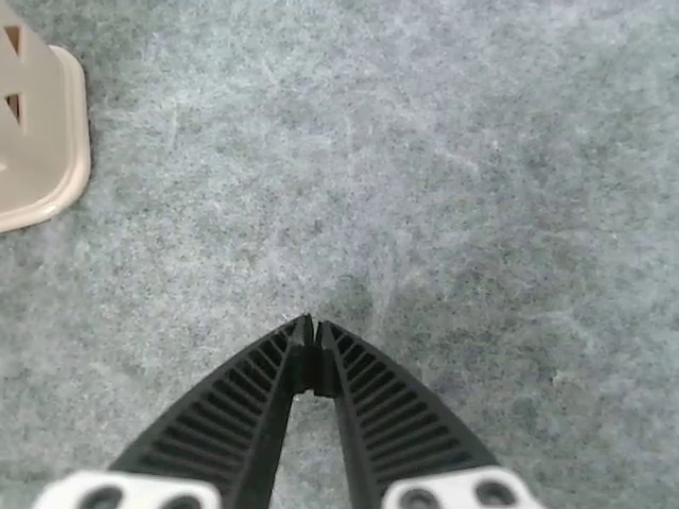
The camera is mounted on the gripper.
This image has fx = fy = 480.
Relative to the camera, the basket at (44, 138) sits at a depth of 14.6cm.
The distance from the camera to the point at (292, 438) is 13.5cm.
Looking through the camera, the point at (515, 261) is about 14.0cm away.
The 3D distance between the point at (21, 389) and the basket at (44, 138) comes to 7.8cm.
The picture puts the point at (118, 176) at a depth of 16.4cm.
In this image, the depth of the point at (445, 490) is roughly 7.2cm.
